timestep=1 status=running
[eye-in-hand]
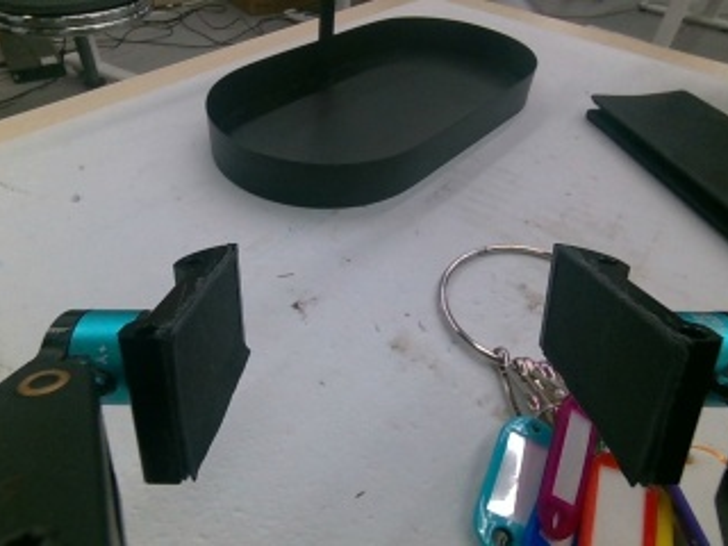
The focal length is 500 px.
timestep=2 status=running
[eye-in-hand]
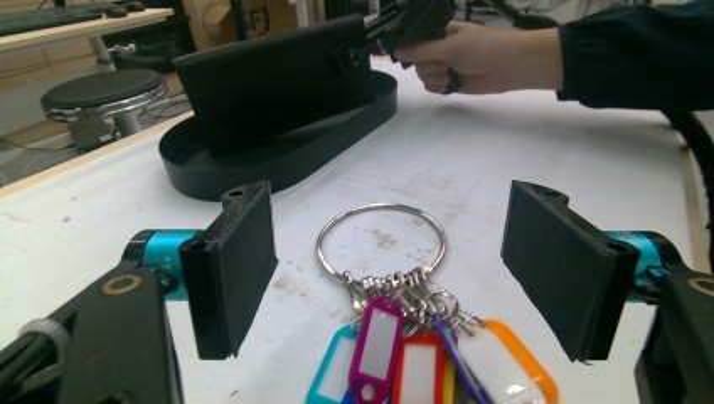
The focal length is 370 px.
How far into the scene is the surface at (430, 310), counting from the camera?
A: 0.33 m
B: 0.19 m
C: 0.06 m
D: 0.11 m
B

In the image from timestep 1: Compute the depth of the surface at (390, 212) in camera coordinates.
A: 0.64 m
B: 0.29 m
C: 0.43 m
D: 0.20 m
B

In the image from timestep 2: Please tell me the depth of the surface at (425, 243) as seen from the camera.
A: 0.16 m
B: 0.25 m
B

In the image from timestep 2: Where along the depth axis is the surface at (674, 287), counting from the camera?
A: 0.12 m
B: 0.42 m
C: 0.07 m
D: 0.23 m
C

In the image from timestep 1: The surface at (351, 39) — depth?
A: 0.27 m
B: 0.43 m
B

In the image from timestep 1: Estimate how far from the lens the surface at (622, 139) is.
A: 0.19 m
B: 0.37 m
B

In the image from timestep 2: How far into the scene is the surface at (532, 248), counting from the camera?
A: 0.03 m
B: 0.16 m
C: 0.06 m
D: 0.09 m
D

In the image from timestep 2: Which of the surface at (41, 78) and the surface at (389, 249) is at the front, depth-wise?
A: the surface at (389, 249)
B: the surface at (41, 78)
A

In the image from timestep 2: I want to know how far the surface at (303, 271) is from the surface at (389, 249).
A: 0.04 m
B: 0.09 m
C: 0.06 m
C

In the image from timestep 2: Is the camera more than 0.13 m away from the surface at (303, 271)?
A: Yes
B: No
A

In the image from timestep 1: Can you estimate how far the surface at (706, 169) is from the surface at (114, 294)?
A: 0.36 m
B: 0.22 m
A

